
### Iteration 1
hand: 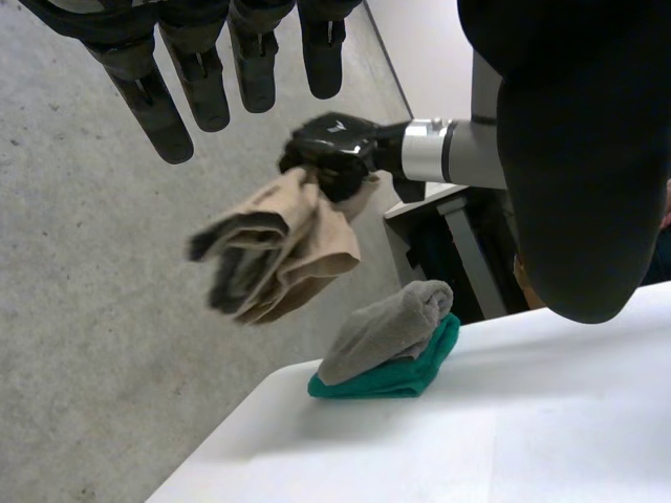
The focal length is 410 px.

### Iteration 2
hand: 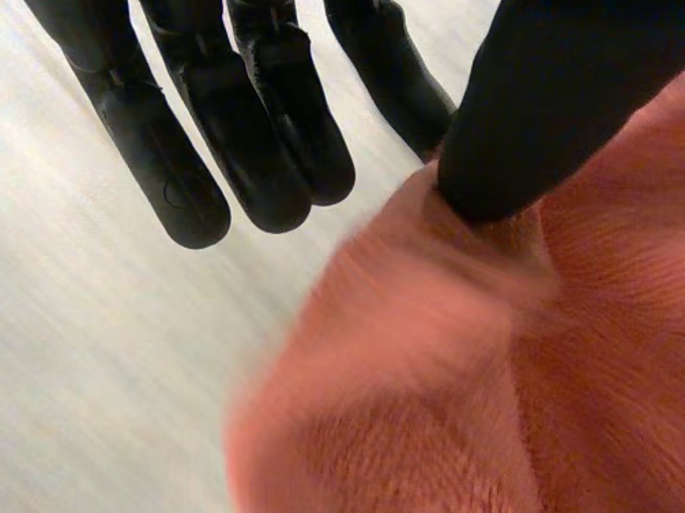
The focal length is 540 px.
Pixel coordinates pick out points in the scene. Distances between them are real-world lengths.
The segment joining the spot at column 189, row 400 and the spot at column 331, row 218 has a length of 25 cm.
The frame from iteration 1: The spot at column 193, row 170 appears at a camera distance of 94 cm.
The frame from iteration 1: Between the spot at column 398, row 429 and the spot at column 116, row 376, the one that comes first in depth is the spot at column 398, row 429.
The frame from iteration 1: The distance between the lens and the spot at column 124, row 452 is 64 cm.
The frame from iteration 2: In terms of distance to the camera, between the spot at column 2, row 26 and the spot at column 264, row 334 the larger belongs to the spot at column 2, row 26.
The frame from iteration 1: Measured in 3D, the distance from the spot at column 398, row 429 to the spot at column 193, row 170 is 72 cm.
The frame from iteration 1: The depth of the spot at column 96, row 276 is 69 cm.
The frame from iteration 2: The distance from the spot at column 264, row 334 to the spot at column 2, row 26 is 52 cm.
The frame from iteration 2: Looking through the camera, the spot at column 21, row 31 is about 65 cm away.
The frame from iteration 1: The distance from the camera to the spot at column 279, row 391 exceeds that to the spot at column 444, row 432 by 34 cm.
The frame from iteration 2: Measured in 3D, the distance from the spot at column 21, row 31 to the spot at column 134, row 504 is 58 cm.
